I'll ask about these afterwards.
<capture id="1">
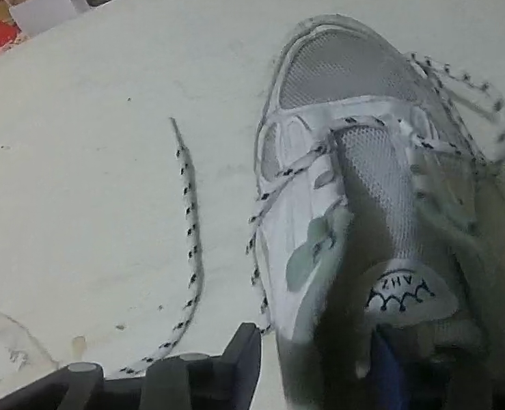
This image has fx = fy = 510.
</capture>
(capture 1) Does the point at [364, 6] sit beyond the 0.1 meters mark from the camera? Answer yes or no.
Yes

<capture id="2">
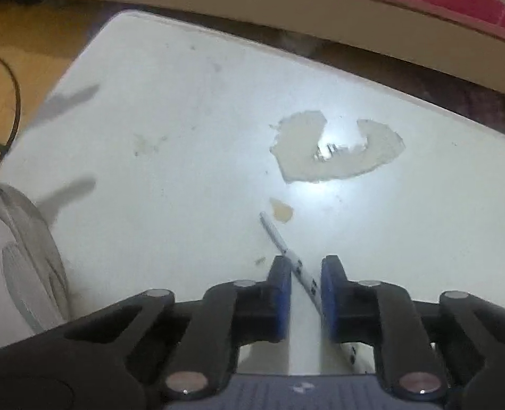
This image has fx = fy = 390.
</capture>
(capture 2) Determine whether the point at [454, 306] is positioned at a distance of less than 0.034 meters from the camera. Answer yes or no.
No

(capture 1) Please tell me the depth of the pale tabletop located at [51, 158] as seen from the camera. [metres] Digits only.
0.288

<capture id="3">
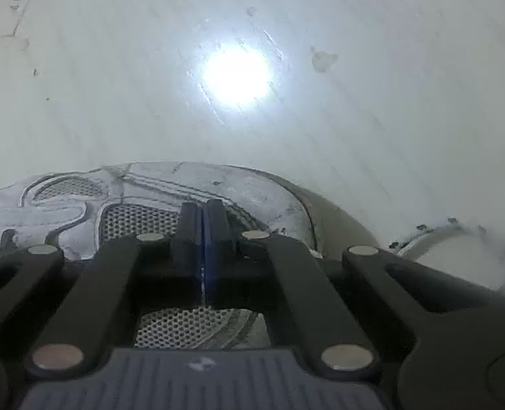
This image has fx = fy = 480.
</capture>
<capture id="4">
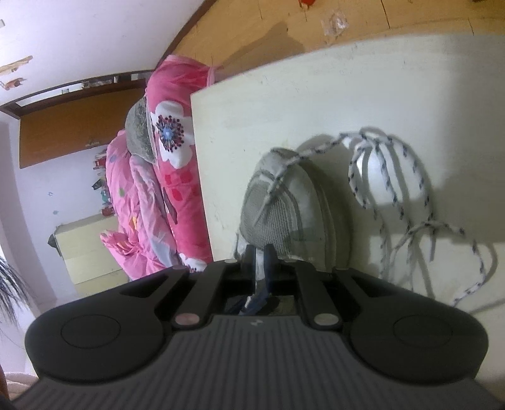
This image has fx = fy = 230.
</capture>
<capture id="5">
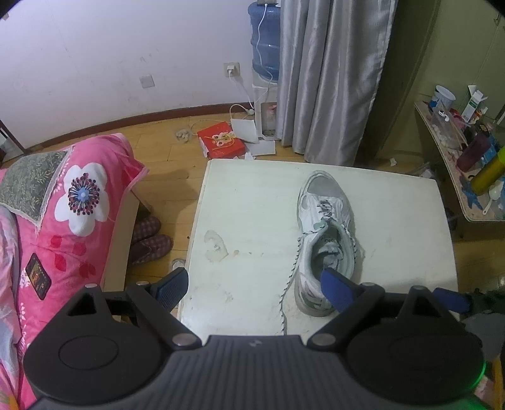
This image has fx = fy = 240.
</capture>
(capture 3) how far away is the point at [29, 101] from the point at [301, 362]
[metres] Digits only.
0.270

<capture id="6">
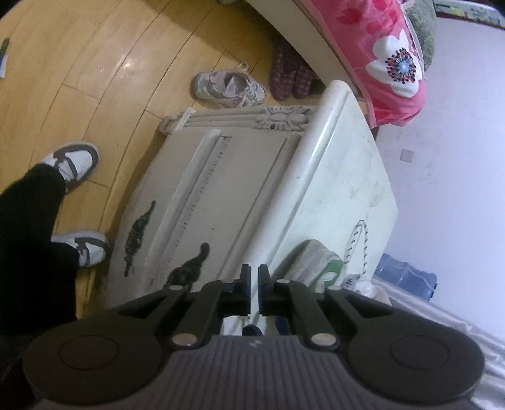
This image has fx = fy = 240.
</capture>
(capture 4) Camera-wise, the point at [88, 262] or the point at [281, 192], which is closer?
point at [281, 192]

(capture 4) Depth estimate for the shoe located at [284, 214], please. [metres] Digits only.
0.153

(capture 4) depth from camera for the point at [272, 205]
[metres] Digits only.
0.158

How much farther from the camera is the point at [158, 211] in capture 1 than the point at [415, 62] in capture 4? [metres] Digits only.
0.167

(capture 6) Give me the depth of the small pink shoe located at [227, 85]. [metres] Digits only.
0.628

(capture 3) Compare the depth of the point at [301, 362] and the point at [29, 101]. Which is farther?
point at [29, 101]

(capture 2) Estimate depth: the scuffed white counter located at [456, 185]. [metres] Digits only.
0.189

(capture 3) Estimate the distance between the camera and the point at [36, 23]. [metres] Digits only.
0.276

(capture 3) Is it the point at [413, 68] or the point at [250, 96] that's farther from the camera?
point at [250, 96]

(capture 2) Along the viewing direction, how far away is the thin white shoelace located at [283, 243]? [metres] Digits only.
0.193

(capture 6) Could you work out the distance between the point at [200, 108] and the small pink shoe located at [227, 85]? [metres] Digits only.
0.119

